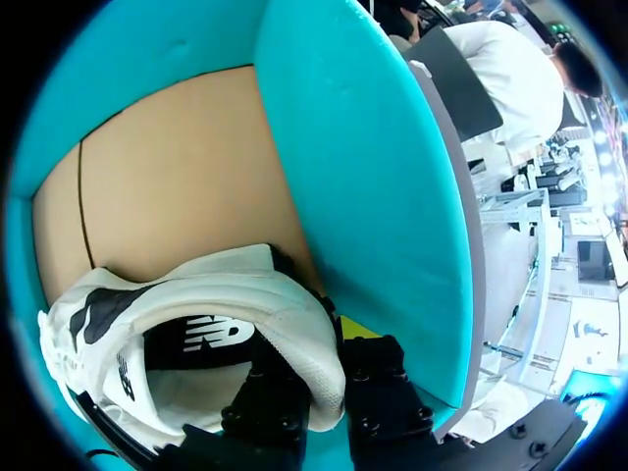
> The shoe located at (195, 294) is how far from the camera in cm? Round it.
7 centimetres
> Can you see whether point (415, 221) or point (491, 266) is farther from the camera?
Point (491, 266)
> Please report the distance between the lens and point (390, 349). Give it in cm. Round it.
7 centimetres
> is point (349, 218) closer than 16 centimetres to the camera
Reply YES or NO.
YES
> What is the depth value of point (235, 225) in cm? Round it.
15 centimetres
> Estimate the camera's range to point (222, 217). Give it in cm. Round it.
14 centimetres
